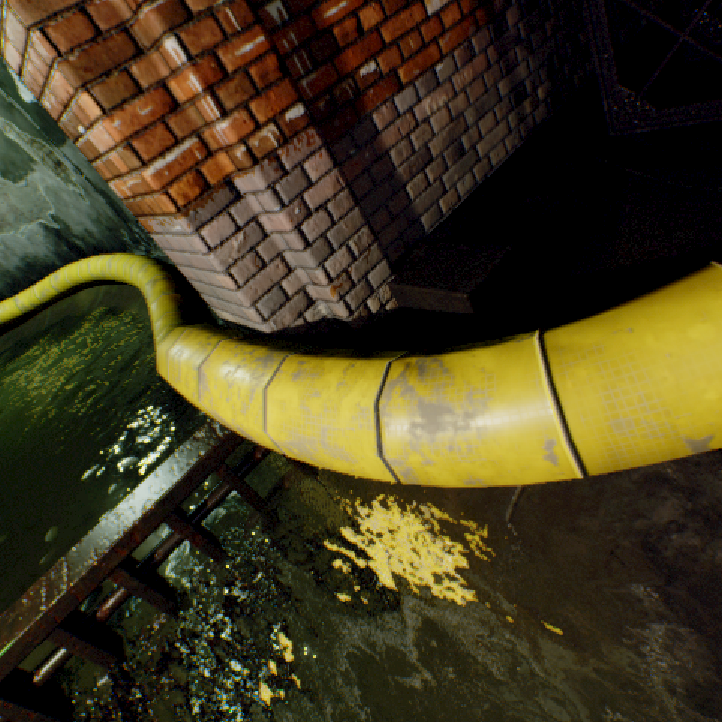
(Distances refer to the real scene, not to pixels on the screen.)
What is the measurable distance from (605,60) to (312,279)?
1.58m

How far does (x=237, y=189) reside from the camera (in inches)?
75.3

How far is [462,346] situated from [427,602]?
108cm

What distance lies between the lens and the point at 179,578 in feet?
9.48

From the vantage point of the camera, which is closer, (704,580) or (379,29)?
(704,580)

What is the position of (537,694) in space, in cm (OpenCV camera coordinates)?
(55, 103, 153)

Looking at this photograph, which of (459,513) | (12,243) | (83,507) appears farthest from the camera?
(12,243)

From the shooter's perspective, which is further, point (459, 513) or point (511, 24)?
point (511, 24)

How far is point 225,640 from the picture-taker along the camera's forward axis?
7.97ft

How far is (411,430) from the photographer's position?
135 centimetres

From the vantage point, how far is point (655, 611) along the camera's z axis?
1.44 m

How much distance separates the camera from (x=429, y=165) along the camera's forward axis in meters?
2.39

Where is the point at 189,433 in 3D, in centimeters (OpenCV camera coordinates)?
(-131, 55, 377)

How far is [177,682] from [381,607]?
3.82ft

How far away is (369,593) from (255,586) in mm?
800

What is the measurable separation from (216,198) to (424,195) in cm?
107

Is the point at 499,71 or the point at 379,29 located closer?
the point at 379,29

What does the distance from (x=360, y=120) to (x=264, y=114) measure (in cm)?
53

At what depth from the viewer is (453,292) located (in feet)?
6.36

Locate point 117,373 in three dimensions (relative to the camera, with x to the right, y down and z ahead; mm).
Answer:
(-2747, 128, 5540)

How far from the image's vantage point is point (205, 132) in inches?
70.7

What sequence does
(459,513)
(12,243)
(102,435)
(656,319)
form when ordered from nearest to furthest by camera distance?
(656,319)
(459,513)
(102,435)
(12,243)

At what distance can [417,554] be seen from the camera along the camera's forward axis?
205 cm
